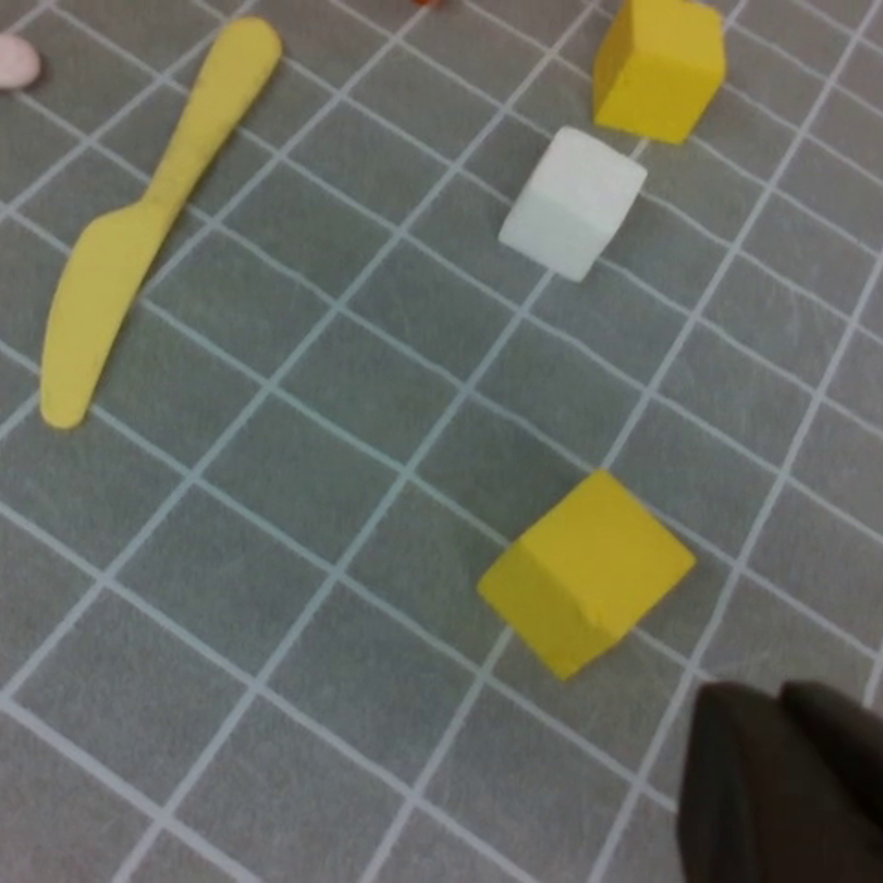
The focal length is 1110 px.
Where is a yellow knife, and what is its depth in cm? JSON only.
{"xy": [113, 256], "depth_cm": 33.2}
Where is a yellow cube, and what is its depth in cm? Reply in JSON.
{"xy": [574, 584], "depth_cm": 27.7}
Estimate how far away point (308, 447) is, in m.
0.32
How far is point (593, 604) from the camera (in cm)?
27.5
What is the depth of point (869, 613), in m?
0.34
